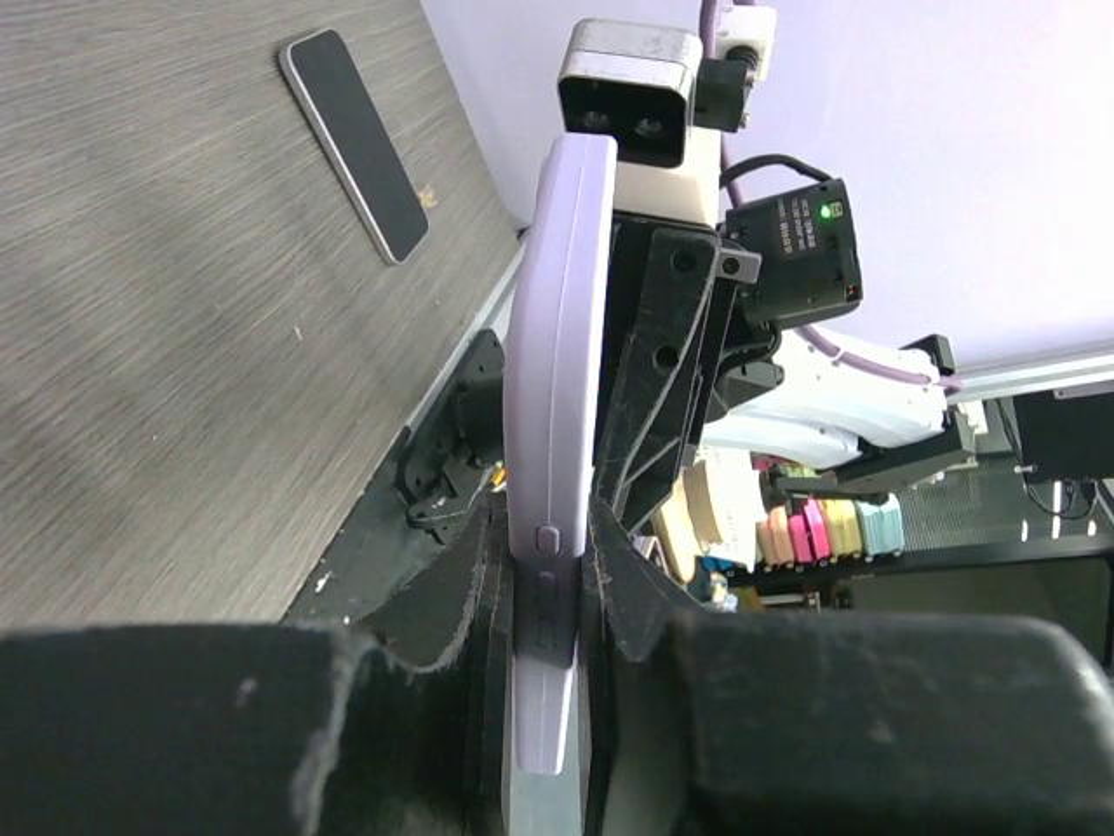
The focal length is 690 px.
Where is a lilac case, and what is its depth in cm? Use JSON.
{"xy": [554, 340], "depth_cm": 8.5}
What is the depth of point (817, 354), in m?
0.423
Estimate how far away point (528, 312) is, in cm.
8.6
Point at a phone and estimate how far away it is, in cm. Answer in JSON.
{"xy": [319, 68], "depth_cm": 42.5}
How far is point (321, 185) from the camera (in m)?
0.422
